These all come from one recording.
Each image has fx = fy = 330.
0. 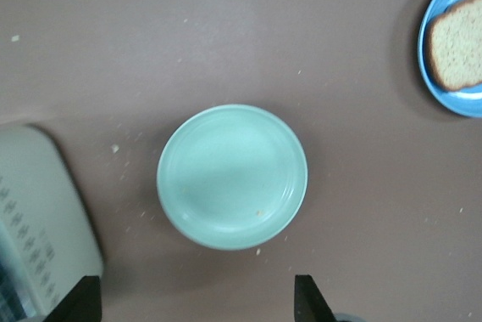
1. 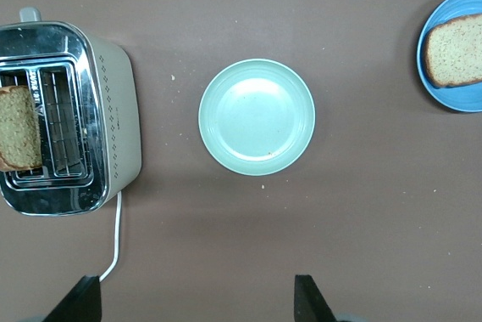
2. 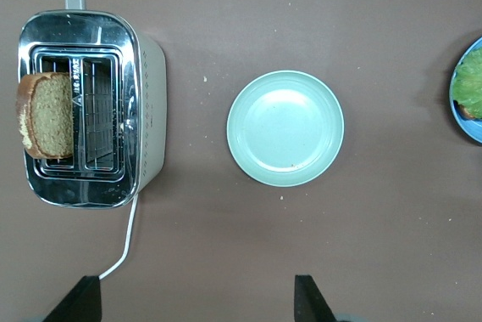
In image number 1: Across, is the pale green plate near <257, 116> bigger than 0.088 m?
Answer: Yes.
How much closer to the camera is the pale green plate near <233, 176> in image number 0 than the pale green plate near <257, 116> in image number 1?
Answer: 0.125 m.
